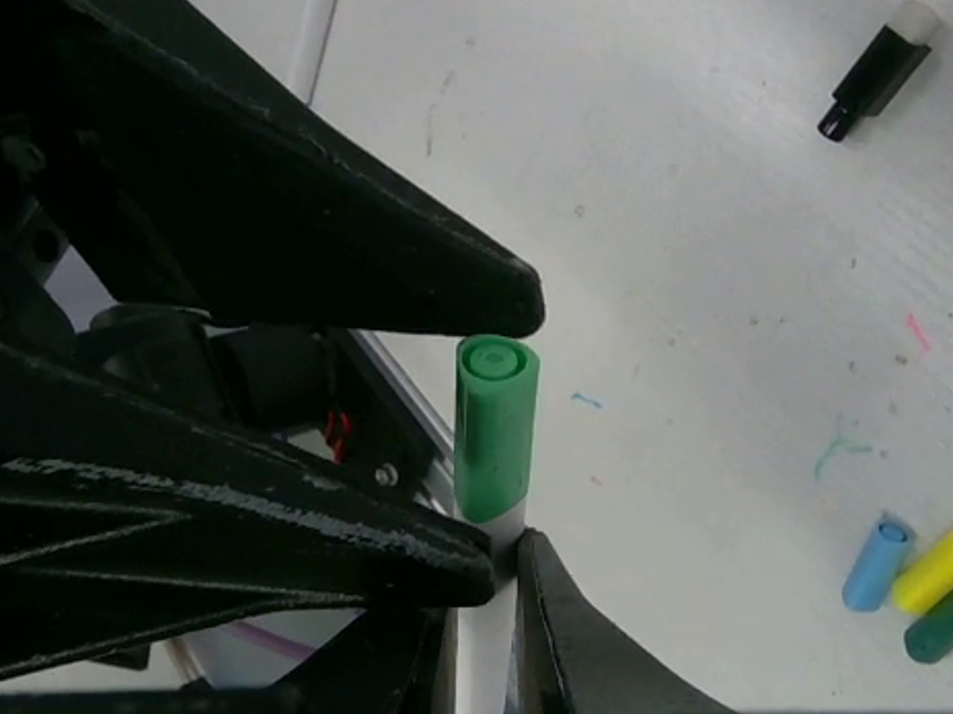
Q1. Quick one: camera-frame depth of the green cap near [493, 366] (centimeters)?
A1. Looks like 11.6 cm.

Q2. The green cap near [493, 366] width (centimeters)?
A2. I'd estimate 1.1 cm.

